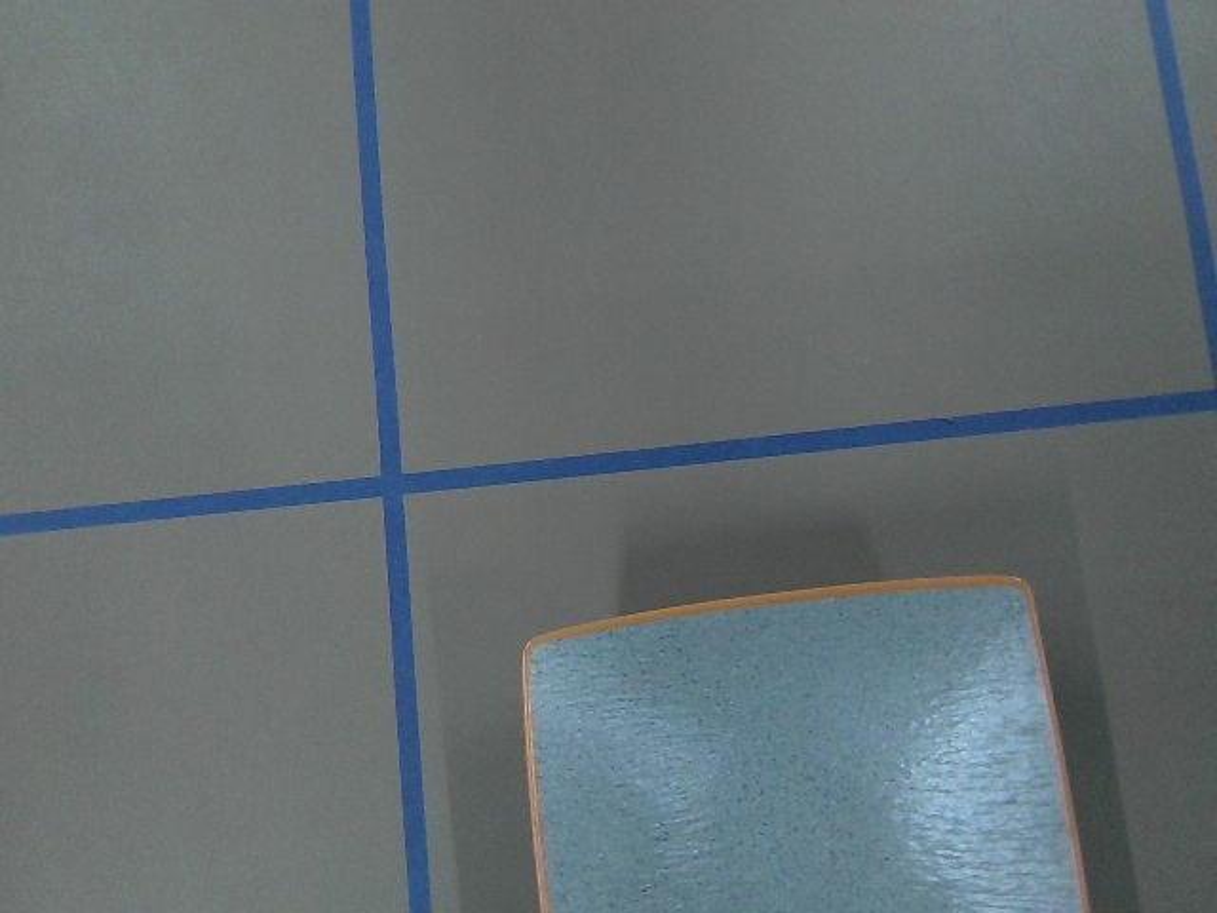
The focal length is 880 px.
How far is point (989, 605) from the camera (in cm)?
35.1
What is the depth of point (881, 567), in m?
0.420
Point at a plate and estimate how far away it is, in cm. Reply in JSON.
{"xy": [799, 752], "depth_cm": 35.2}
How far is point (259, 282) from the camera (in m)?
0.445
